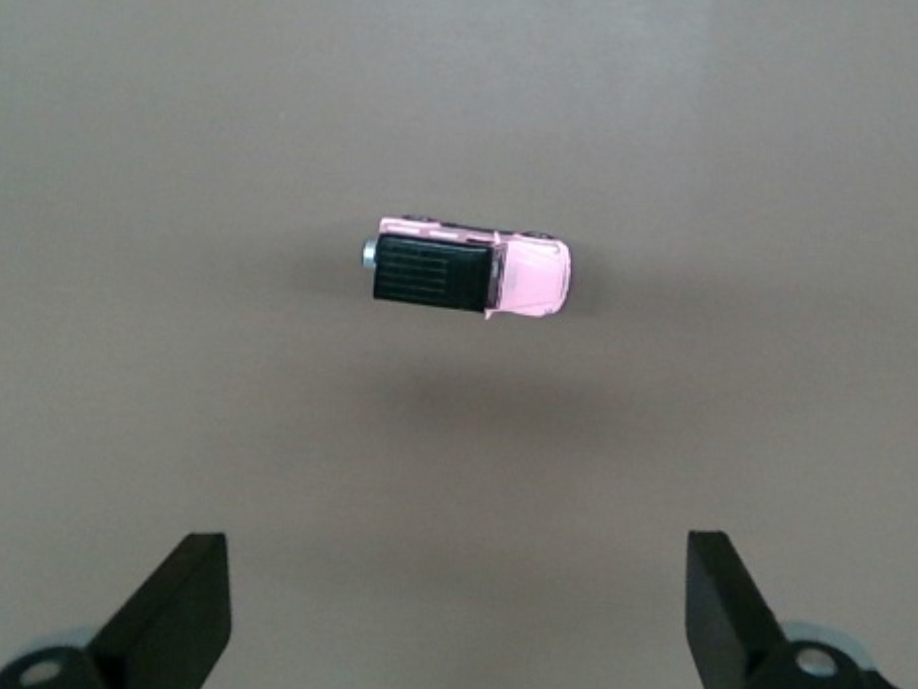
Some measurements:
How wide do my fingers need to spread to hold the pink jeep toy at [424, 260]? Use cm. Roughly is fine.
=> Just about 5 cm.
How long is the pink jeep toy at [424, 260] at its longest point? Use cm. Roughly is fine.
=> Probably 13 cm.
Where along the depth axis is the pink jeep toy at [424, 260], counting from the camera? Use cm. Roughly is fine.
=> 47 cm from the camera.
